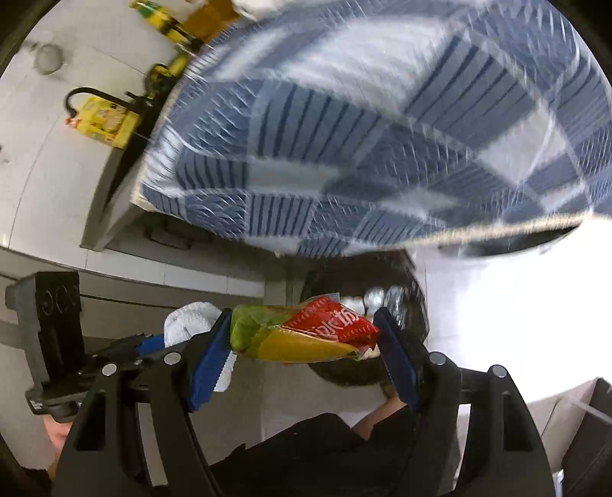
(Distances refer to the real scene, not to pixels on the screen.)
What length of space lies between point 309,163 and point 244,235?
15.0 centimetres

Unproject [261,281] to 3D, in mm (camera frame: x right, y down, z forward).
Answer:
(-208, 139, 1159)

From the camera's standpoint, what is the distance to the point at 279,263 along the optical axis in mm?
1143

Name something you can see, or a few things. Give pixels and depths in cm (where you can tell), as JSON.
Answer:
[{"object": "yellow detergent bottle", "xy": [104, 122]}, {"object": "black faucet", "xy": [107, 97]}, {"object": "blue-and-white patterned tablecloth", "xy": [382, 133], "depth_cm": 13.0}, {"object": "black trash bin", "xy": [413, 306], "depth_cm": 37.2}, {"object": "white tiled wall", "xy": [46, 161]}]

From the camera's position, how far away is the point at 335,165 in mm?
173

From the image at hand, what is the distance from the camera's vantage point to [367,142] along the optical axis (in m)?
0.14

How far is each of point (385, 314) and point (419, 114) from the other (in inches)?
4.45

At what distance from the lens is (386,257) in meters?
0.39

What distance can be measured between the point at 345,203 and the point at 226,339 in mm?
211

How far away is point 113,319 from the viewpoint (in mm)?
537

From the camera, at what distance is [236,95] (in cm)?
13.8

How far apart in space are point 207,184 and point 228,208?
0.146 ft

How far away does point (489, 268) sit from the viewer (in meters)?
0.68

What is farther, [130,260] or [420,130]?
[130,260]

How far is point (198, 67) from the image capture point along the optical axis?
25.5 cm

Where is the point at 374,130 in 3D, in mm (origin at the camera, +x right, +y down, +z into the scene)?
(44, -77, 128)

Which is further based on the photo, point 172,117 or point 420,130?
point 172,117

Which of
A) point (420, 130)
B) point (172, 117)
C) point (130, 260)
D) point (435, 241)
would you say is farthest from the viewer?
point (130, 260)
